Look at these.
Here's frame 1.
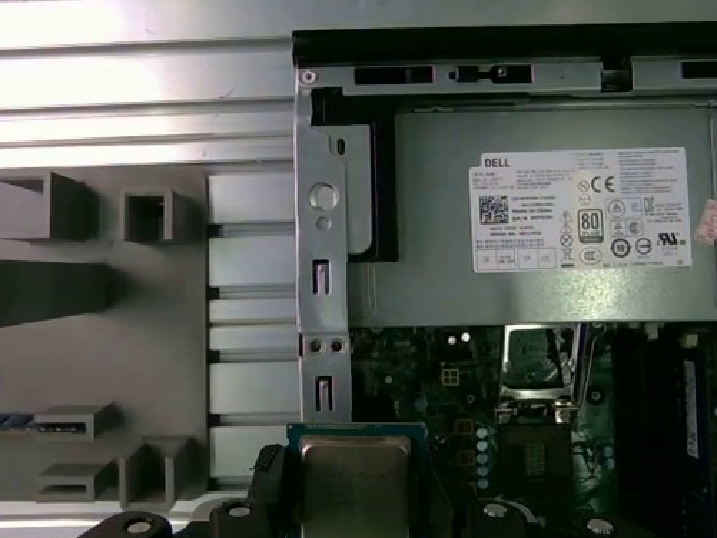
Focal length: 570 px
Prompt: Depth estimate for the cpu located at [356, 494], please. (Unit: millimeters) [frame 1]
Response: 147

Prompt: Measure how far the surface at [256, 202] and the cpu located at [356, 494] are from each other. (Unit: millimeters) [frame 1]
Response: 240

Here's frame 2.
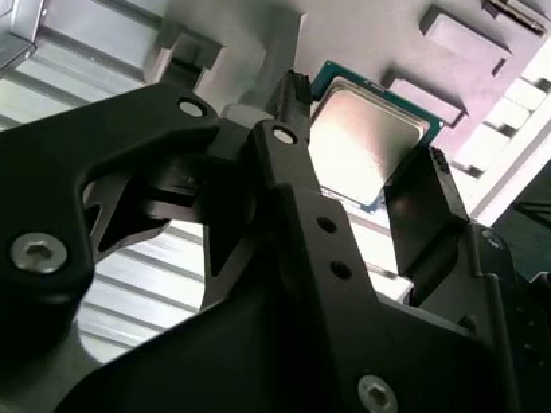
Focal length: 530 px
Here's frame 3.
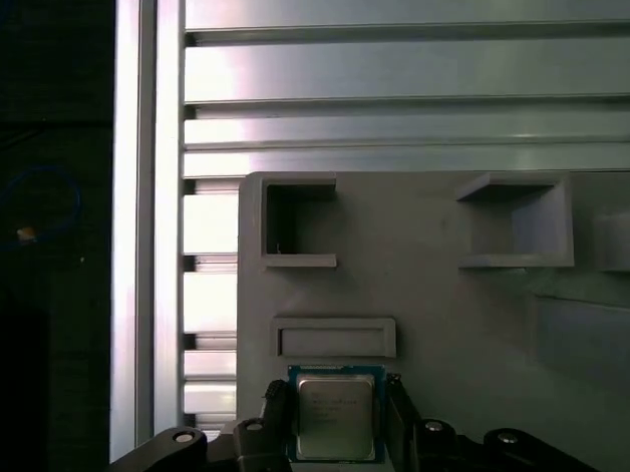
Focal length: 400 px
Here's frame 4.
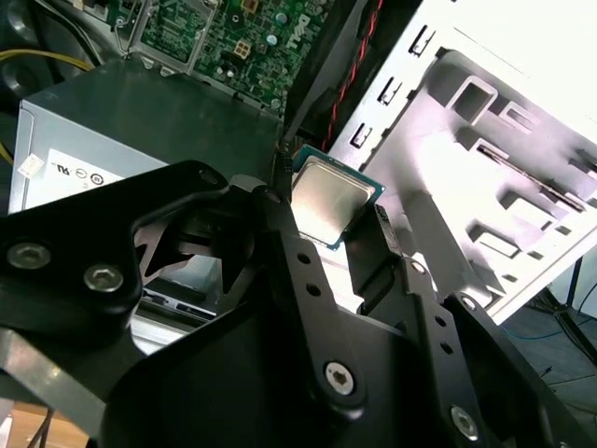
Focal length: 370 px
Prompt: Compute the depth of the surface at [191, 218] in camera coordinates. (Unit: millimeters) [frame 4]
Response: 106

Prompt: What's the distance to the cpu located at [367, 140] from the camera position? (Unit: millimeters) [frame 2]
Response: 147

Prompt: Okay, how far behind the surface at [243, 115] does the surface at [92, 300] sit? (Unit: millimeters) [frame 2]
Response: 373

